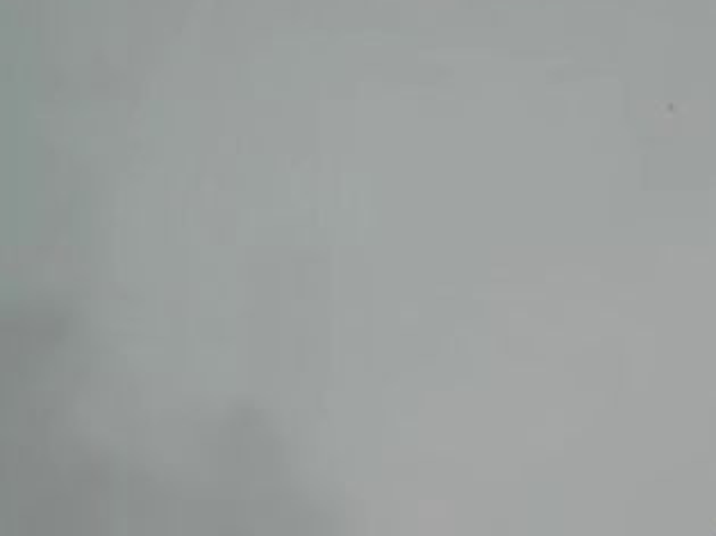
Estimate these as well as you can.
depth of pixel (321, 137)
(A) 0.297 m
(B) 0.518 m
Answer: (B) 0.518 m
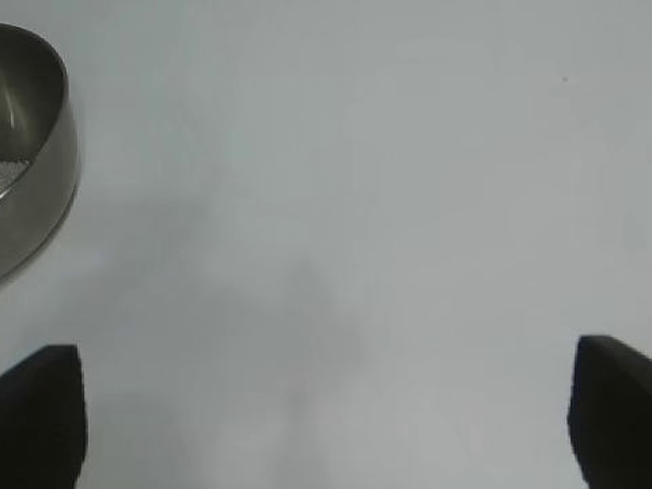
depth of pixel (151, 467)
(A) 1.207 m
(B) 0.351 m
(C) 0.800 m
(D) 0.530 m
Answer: (B) 0.351 m
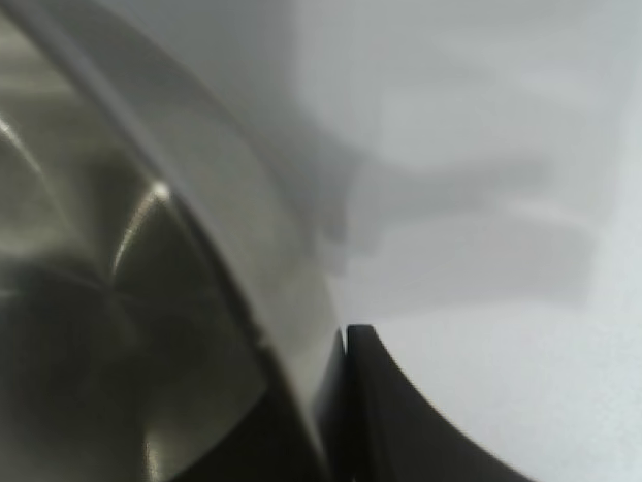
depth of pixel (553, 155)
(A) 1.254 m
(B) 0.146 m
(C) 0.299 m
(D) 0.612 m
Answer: (B) 0.146 m
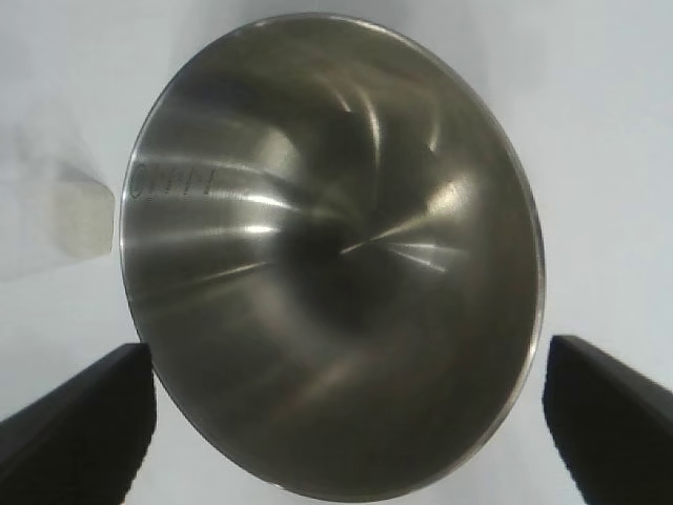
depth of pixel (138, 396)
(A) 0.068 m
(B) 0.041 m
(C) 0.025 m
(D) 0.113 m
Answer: (D) 0.113 m
